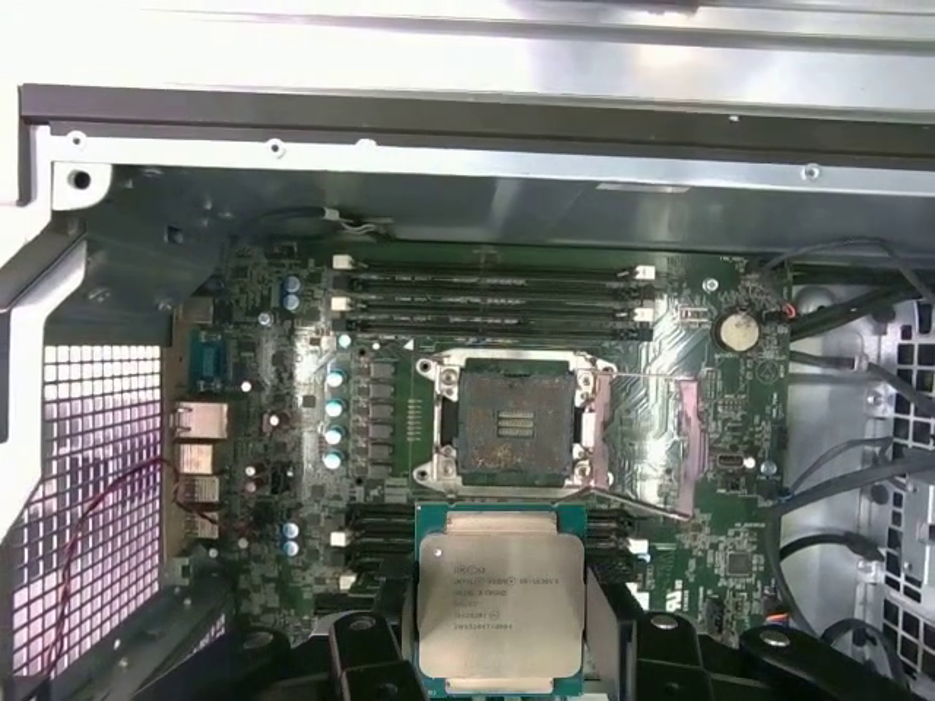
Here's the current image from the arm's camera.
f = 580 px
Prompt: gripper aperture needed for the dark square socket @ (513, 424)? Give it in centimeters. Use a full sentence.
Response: Width-wise, the dark square socket @ (513, 424) comes in at 5.9 centimeters.

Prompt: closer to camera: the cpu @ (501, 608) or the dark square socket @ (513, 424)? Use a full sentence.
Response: Measured from the camera, the closer of the cpu @ (501, 608) and the dark square socket @ (513, 424) is the cpu.

